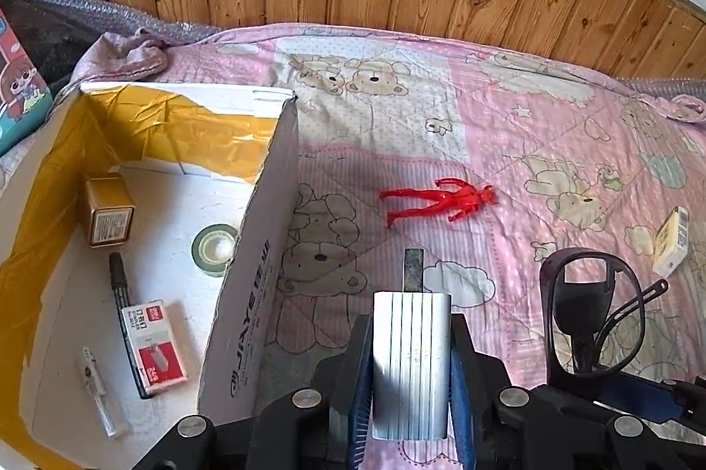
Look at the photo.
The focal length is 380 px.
In reality, the white plug adapter at <410, 361> is 2.2 cm wide.
Depth-wise, of the pink bear-print bedspread at <564, 153> and the staple box at <156, 346>, the nearer is the staple box.
Of the cardboard box at <251, 295> and the marker at <124, 295>, the shallower in depth is the cardboard box.
The z-distance from the camera to the small brown carton at <109, 210> is 25.4 cm.
Of the tape roll at <214, 243> and the white plug adapter at <410, 361>, the camera is closer to the white plug adapter.
